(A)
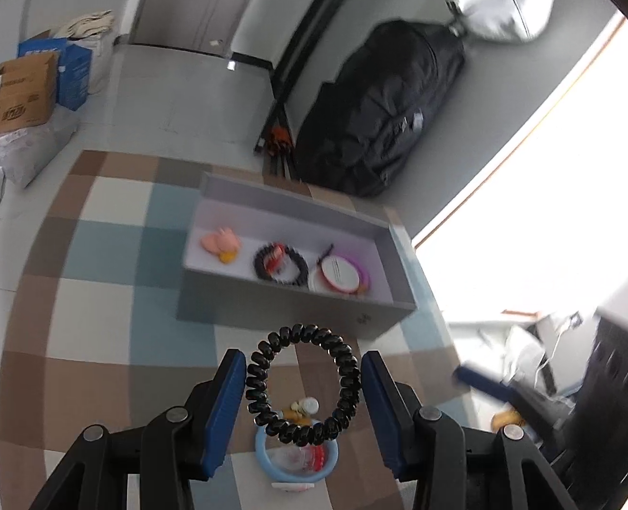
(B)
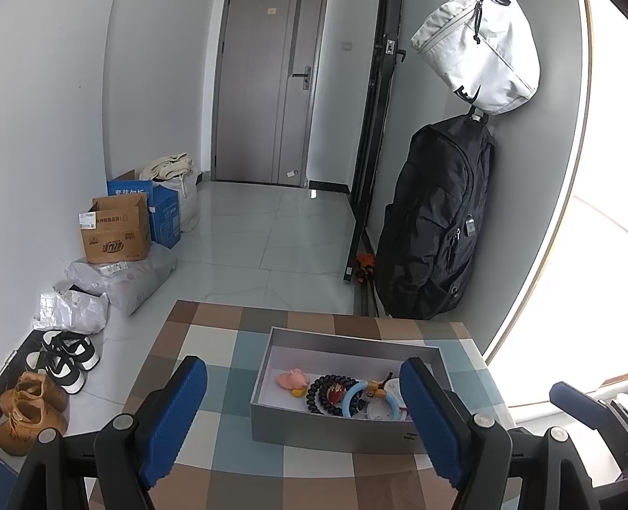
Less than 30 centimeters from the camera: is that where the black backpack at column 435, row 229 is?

no

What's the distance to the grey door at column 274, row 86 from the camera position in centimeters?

216.9

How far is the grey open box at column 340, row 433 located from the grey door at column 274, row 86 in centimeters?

253.8

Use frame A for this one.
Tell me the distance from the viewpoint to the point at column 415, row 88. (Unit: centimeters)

42.2

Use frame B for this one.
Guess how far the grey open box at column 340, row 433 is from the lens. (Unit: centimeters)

21.0

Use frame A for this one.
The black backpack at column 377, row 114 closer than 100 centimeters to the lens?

yes

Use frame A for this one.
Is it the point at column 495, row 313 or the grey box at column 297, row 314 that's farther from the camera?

point at column 495, row 313

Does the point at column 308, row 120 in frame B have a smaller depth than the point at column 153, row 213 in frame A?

no

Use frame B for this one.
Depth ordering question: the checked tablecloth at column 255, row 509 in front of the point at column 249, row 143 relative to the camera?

yes

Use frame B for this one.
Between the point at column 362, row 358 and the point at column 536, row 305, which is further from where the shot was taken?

point at column 536, row 305

